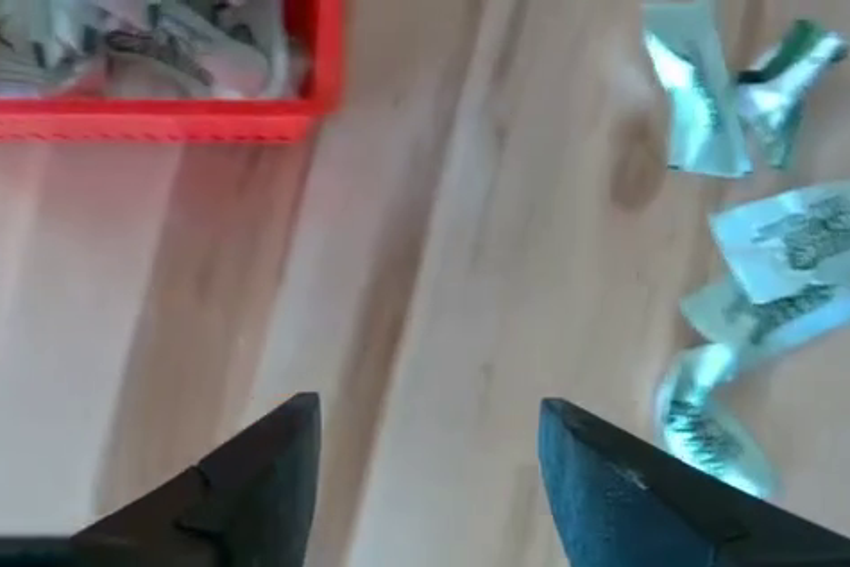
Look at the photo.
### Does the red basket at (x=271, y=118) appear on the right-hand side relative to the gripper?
No.

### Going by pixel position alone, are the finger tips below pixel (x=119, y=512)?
No.

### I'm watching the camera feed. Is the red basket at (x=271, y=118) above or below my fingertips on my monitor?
The red basket at (x=271, y=118) appears above the fingertips in the photo.

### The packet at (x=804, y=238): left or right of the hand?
right

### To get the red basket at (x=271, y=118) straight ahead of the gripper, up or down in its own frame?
It's up in the gripper's frame.

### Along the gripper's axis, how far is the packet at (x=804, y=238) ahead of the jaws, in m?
Around 0.099 meters forward.

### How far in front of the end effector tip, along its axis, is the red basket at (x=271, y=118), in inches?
Approx. 3.1 inches.

